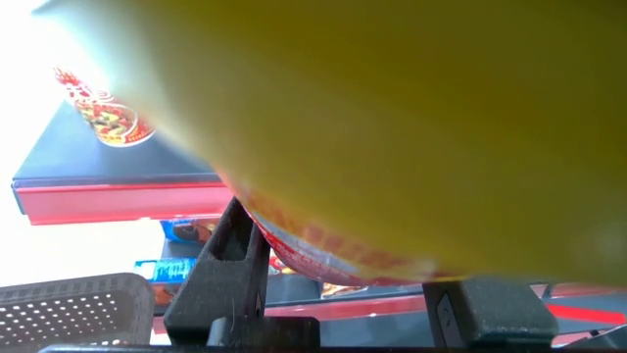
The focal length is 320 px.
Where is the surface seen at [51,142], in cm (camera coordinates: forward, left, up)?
(33.2, 27.4, 4.0)

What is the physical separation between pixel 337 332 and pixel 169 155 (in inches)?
21.19

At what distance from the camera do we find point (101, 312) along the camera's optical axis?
313mm

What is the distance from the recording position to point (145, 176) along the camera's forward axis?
0.318 m

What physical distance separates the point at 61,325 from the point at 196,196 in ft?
0.604

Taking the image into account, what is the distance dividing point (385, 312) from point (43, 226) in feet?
1.991

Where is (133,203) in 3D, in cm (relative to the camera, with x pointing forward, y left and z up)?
(31.9, 18.0, -2.3)

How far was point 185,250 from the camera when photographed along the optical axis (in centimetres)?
68.4

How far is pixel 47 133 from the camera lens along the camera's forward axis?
1.115ft

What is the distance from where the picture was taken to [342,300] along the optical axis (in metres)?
0.669

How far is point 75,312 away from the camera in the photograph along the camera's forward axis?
1.009ft

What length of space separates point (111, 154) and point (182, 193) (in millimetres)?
89

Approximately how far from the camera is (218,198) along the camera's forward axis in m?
0.332

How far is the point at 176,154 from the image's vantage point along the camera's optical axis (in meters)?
0.340

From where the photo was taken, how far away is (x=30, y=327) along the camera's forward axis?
309 mm

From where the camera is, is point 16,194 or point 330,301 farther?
point 330,301

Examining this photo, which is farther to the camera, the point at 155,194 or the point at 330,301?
the point at 330,301

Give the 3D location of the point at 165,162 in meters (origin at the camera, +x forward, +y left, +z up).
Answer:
(0.332, 0.154, 0.019)

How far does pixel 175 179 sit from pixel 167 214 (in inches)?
1.52

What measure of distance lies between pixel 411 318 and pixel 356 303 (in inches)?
5.56
